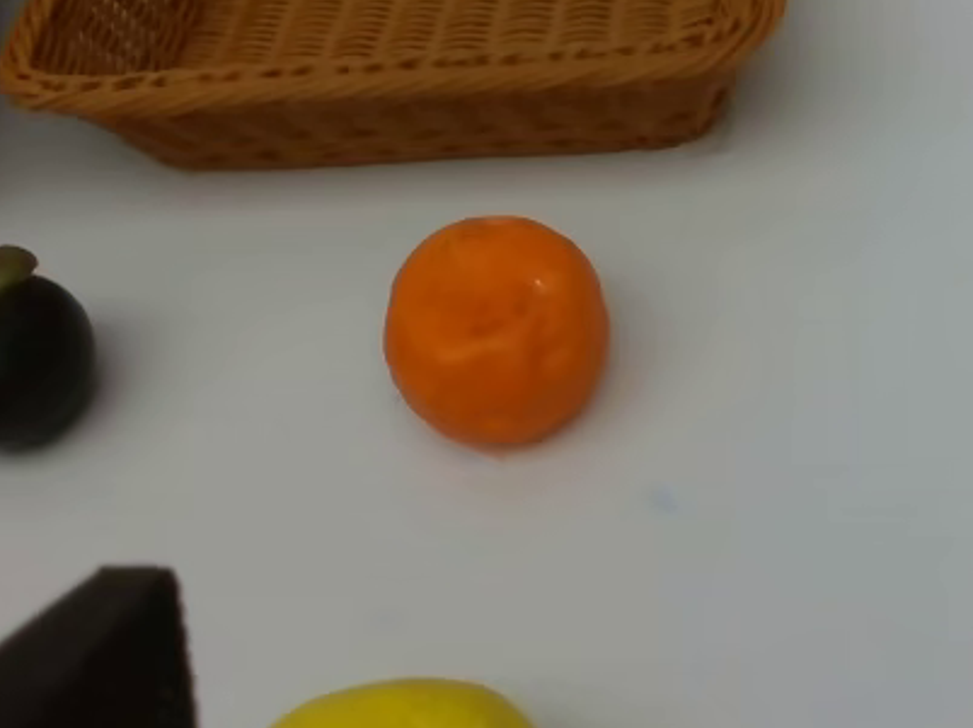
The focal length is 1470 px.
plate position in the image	Not in view.
